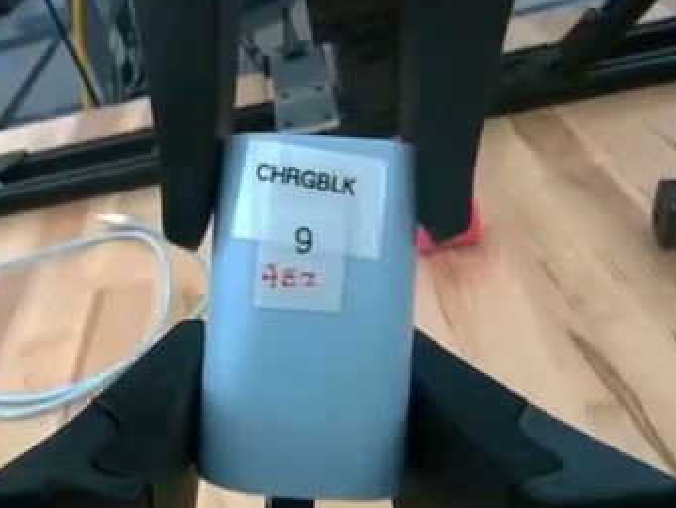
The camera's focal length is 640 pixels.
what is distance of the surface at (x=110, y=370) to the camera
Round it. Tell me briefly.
Close to 37 cm.

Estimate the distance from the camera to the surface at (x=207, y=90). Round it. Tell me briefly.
8 cm from the camera.

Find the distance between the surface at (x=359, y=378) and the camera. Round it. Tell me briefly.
Maybe 8 cm.

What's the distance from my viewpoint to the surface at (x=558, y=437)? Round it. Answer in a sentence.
It's about 7 cm away.

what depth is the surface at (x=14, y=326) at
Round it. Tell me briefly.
Roughly 42 cm.

